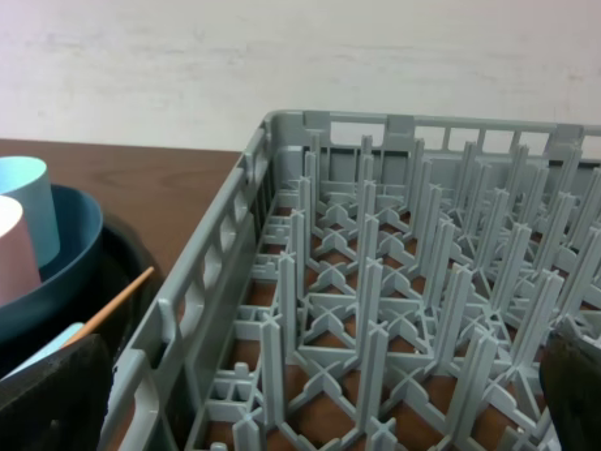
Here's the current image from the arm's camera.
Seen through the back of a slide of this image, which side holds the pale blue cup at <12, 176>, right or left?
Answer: right
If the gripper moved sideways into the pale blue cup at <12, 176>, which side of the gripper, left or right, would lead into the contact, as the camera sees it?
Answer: left
